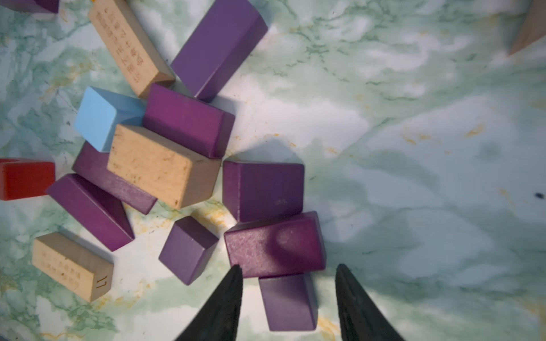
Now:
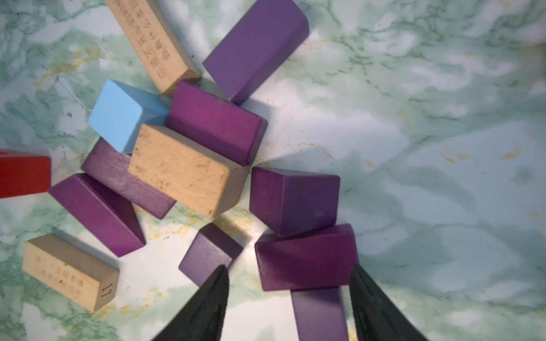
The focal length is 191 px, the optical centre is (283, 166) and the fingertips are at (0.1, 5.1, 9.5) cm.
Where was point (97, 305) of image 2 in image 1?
[93, 296]
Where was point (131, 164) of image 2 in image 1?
[109, 162]
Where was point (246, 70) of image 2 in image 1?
[208, 67]
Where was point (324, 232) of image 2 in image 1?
[287, 219]
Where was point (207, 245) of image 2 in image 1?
[183, 236]
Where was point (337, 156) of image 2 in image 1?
[300, 145]
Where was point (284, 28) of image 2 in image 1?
[239, 25]
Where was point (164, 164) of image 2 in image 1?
[136, 160]
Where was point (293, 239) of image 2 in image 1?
[258, 227]
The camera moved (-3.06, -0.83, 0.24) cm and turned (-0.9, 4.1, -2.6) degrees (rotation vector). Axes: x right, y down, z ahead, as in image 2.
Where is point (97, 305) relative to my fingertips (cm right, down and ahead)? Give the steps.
Match in image 1: (93, 296)
Lens distortion: small
Corrected for the turn = (93, 296) rotated by (0.9, -4.1, 2.6) degrees = (60, 292)
Parallax in x = 60 - 97 = -37 px
Pixels from centre = 60 - 283 = -223 px
Depth = (focal length * move right - pixels from centre * move ahead) / parallax = (191 * (-3.06) - (-223) * 0.24) / (-37) = (-584.46 - (-53.52)) / (-37) = -530.94 / (-37) = 14.3 cm
Right of the camera: about -14.0 cm
Down from the camera: about 9.7 cm
Offset = (right, down, depth) - fingertips = (-14.0, 9.7, 14.3) - (0.1, 5.1, 9.5) = (-14.1, 4.6, 4.8) cm
Between the fingers? no
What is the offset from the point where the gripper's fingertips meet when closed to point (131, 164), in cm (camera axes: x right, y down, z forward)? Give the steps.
Match in image 1: (109, 162)
Lens distortion: small
Corrected for the turn = (109, 162) rotated by (0.9, -4.1, 2.6) degrees = (83, 150)
Parallax in x = 83 - 131 = -48 px
Pixels from centre = 83 - 283 = -200 px
Depth = (focal length * move right - pixels from centre * move ahead) / parallax = (191 * (-3.06) - (-200) * 0.24) / (-48) = (-584.46 - (-48)) / (-48) = -536.46 / (-48) = 11.2 cm
Right of the camera = (x - centre x) * depth / focal length = (131 - 283) * 11.2 / 191 = -8.9 cm
Down from the camera = (y - centre y) * depth / focal length = (164 - 166) * 11.2 / 191 = -0.1 cm
Offset = (right, down, depth) - fingertips = (-8.9, -0.1, 11.2) - (0.1, 5.1, 9.5) = (-9.0, -5.2, 1.7) cm
Between the fingers? no
